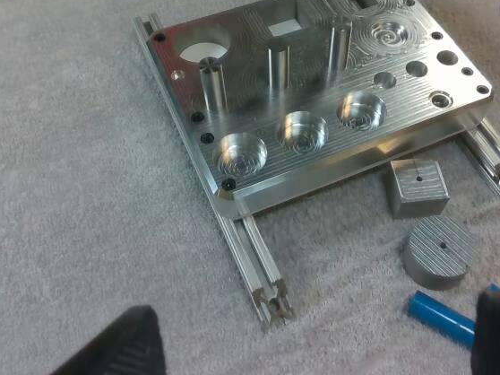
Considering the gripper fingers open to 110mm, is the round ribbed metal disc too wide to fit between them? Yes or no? No
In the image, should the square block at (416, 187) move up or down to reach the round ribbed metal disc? down
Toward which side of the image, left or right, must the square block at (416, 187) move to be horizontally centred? left
